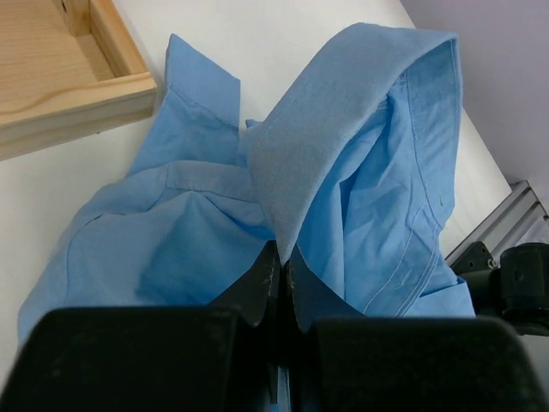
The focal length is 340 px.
* **measured distance the point at x=147, y=122 to the point at x=268, y=51 (centimeters):** 19
* **measured distance the point at x=434, y=104 to the point at x=218, y=110 (centimeters):** 22
* **measured distance the point at x=476, y=124 to the point at x=101, y=214 (centimeters):** 63
* **the point at x=218, y=110 depth (centimeters):** 34
* **the point at x=78, y=127 distance from viewpoint (centimeters):** 28
* **closest between the point at x=101, y=214 and the point at x=147, y=122:** point at x=101, y=214
* **camera-to-point at x=476, y=124 distance (centimeters):** 61
* **depth to the point at x=268, y=51 (centimeters):** 42
